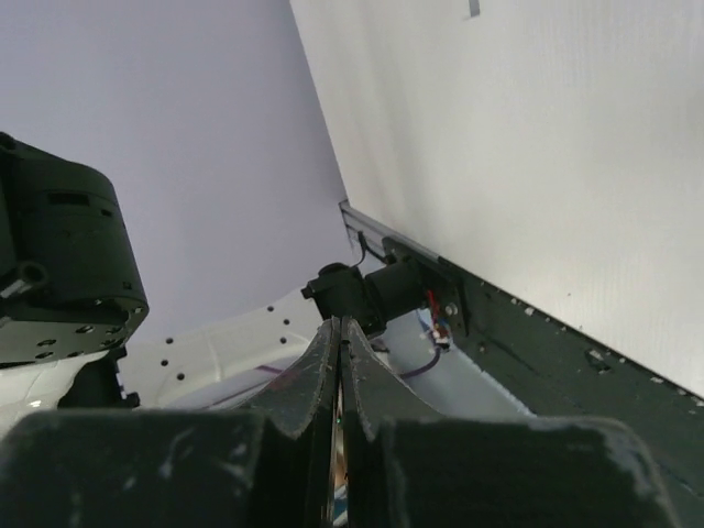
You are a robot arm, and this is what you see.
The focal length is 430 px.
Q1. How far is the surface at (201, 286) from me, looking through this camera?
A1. 30.0 in

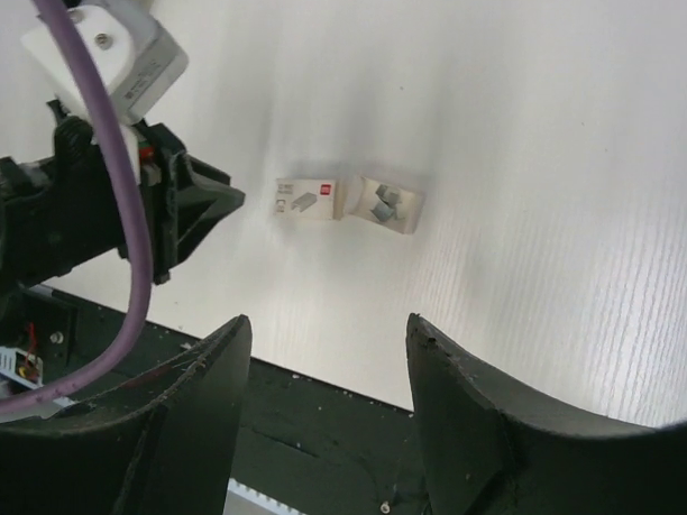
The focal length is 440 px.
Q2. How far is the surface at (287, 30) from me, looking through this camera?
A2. 14.2 in

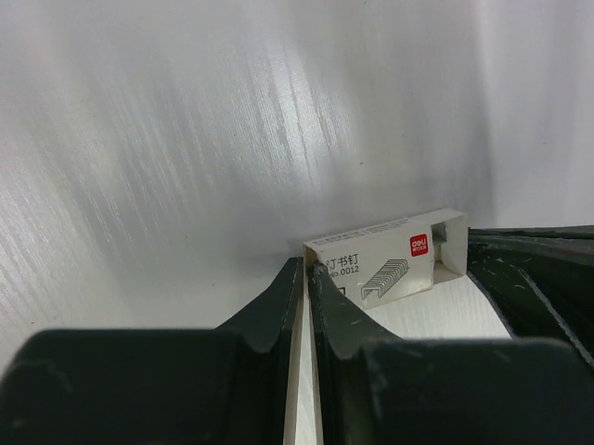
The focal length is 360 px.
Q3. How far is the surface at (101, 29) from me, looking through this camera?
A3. 4.2 in

